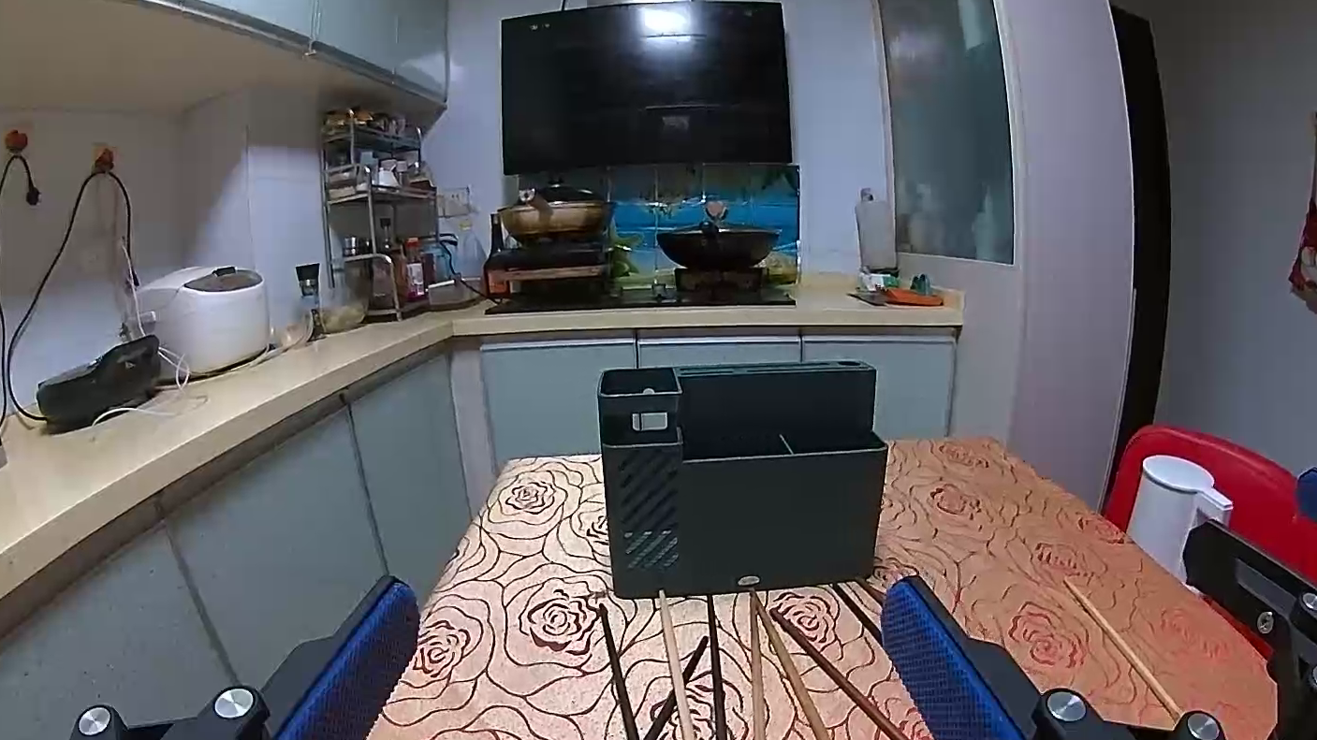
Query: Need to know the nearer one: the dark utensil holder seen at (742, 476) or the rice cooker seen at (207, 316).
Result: The dark utensil holder.
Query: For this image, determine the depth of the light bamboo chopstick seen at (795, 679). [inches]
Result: 12.9in.
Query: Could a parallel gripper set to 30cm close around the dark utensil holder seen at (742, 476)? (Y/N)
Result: Y.
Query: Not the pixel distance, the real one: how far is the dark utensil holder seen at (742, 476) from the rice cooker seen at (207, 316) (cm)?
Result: 101.4cm.
